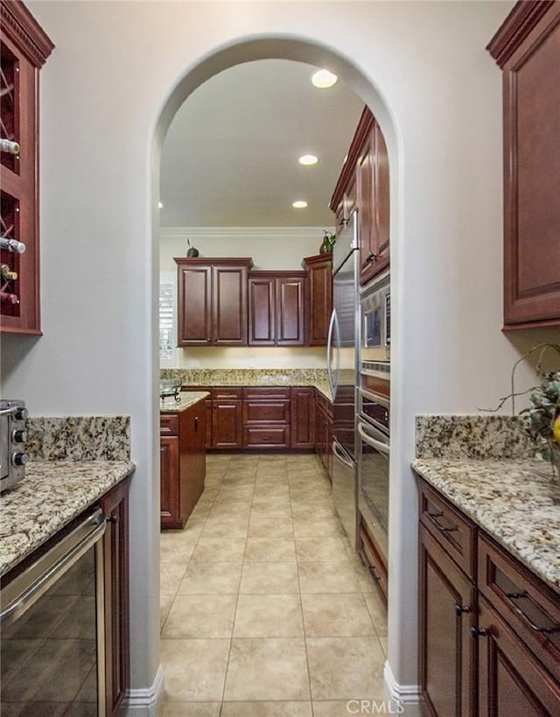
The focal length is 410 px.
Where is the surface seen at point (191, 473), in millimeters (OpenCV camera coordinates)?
(-703, 907, 3240)

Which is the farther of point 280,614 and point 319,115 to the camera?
point 319,115

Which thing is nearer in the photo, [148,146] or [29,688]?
[29,688]

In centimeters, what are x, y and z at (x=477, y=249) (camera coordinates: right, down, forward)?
(68, -38, 141)

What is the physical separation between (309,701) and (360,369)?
1459 mm

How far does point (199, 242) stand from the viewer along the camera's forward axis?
5801mm

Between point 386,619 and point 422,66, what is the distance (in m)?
2.33

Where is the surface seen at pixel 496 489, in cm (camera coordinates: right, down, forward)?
(57, 35, 108)

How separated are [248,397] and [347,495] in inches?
107

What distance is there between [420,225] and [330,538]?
7.28 feet

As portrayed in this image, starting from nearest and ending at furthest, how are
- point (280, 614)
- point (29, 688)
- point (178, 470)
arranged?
point (29, 688), point (280, 614), point (178, 470)

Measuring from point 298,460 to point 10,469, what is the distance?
4.15 meters

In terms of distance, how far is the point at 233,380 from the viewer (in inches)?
225

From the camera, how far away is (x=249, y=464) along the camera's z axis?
4.82 metres

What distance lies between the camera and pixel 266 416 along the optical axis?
5160 mm

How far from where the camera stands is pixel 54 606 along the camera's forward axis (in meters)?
0.96

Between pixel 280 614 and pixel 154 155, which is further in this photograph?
pixel 280 614

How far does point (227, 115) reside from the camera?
9.67 feet

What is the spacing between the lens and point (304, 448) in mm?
5172

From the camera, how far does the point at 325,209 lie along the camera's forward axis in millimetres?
5035

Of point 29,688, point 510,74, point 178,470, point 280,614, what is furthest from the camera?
point 178,470

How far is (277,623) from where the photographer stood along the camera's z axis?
1.94 meters

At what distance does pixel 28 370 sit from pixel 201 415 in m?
2.35
